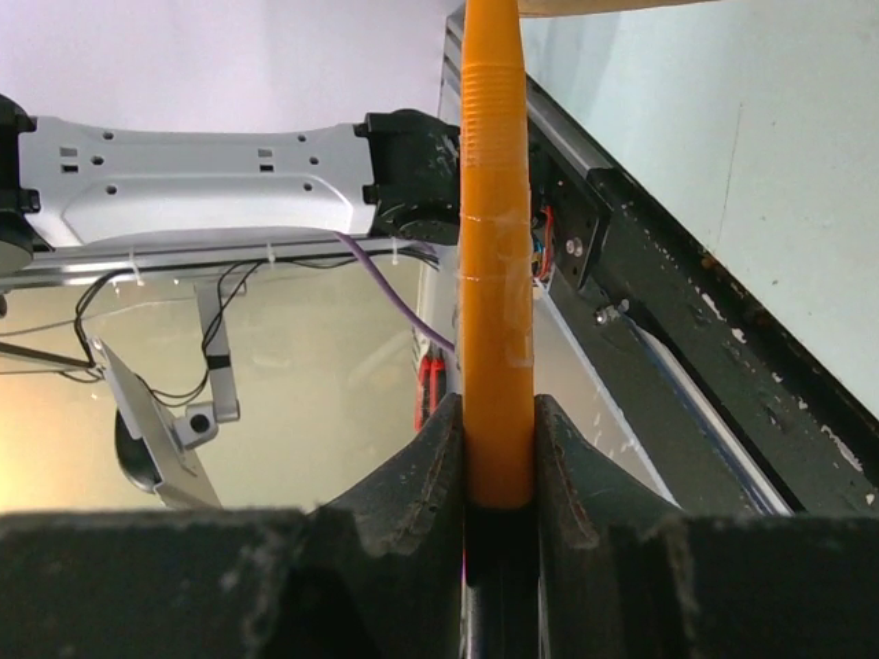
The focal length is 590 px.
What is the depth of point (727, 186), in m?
0.299
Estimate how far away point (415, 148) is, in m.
0.410
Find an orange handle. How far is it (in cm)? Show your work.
Position in the image: (496, 356)
Edges: (460, 255), (530, 253)
Apparent size = sqrt((530 - 460)^2 + (255 - 253)^2) = 70 px
Real size ≈ 1.4 cm
Distance = focal length * real size / apparent size = 590 * 1.4 / 70 = 11.8 cm
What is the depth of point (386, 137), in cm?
40.4
